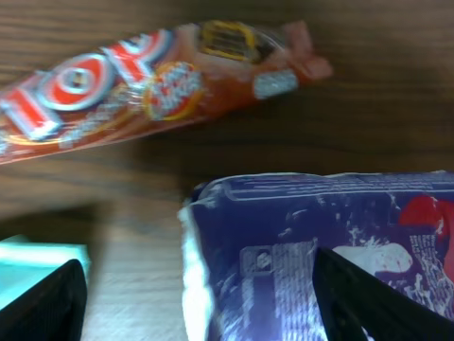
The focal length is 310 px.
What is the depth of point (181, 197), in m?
0.17
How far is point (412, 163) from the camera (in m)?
0.18
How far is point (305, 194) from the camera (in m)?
0.12
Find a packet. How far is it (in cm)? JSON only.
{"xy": [150, 84], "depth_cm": 14.1}
